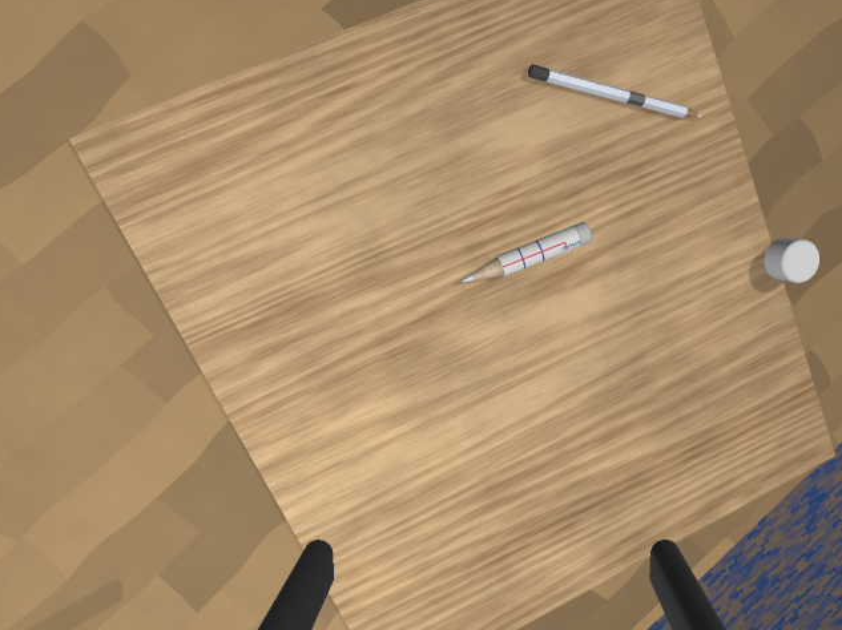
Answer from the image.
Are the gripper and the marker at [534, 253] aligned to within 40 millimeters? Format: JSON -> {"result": false}
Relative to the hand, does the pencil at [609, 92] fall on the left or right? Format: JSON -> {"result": "right"}
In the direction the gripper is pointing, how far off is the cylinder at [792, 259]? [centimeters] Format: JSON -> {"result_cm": 29.5}
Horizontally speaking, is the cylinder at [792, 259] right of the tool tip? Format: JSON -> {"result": true}
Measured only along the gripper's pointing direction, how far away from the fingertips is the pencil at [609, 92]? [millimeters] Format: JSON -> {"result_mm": 275}
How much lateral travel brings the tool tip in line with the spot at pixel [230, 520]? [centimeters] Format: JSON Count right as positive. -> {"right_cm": -16.7}
